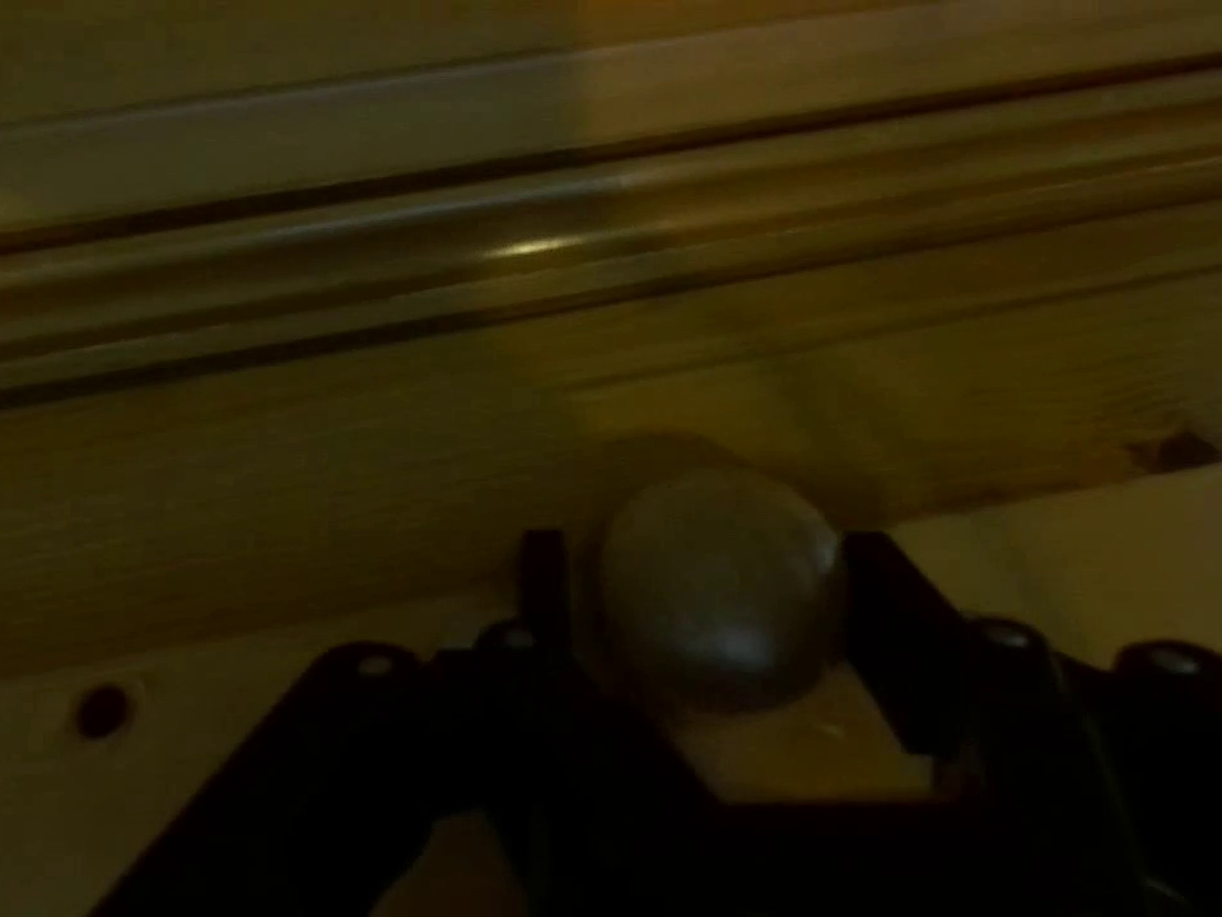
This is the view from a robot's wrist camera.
Measured in 3D, the distance from the moulding seen at (327, 266) to the knob seen at (723, 592) is 11.1 cm.
